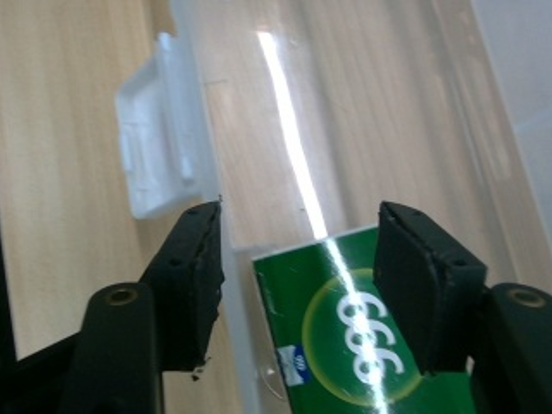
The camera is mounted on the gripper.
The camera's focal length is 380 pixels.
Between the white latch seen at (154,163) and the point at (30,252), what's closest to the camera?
white latch seen at (154,163)
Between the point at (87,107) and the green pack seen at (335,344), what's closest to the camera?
green pack seen at (335,344)
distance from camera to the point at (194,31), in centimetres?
25.7
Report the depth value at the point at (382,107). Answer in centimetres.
26.0
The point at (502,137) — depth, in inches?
10.4
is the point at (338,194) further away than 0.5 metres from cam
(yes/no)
No
